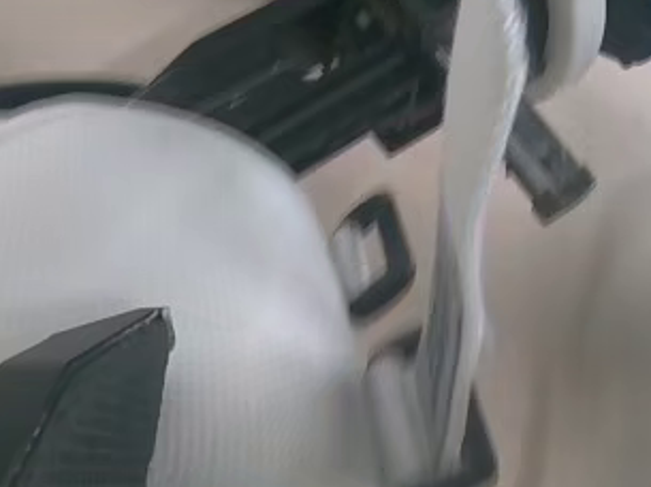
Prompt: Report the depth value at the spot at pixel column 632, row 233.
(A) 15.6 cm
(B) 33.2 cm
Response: (B)

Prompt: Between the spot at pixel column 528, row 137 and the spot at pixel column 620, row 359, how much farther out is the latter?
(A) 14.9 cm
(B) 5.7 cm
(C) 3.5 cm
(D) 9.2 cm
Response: (D)

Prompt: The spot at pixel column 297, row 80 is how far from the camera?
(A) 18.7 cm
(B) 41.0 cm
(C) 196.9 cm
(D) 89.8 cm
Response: (A)

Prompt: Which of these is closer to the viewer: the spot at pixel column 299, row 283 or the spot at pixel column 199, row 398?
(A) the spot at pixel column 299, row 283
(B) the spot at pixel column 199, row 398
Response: (B)

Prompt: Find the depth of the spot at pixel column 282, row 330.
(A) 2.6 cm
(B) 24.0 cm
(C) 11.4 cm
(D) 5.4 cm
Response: (C)

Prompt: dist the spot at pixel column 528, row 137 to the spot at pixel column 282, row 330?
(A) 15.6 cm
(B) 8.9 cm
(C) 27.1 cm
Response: (B)

